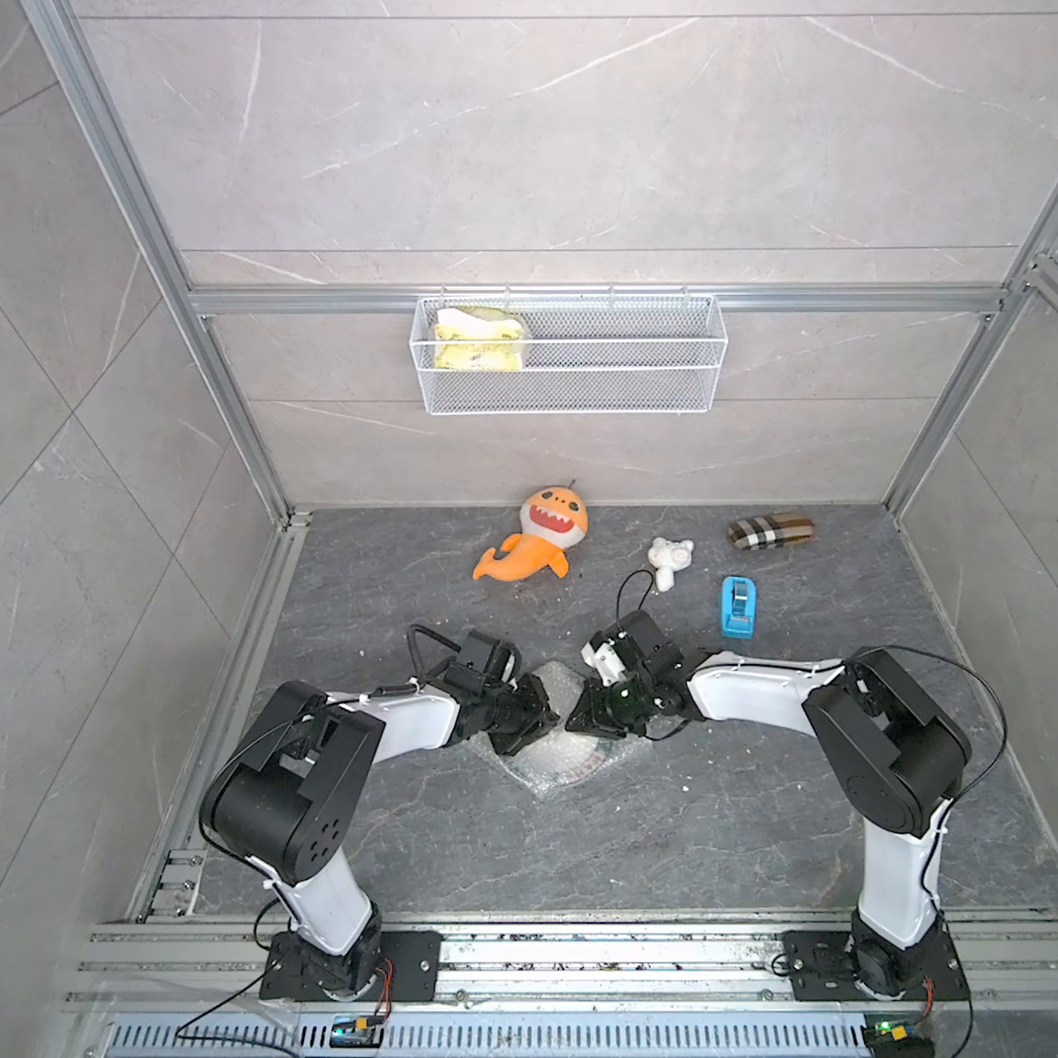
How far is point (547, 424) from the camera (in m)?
1.116
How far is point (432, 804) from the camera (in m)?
0.876
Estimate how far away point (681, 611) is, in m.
1.077
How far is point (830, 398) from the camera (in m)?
1.081
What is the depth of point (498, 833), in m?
0.850
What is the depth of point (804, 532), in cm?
115.0
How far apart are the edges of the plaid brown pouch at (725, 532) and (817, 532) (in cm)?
16.8
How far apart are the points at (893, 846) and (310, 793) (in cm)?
48.9
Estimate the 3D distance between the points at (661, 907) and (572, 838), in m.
0.136
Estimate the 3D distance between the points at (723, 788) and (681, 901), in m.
0.160
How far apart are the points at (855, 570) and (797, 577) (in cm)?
10.6
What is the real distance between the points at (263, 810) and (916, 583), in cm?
110.1
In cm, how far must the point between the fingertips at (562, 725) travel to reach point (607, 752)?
7.4
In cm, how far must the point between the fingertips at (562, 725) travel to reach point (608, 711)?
11.0
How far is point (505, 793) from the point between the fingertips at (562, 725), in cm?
12.3
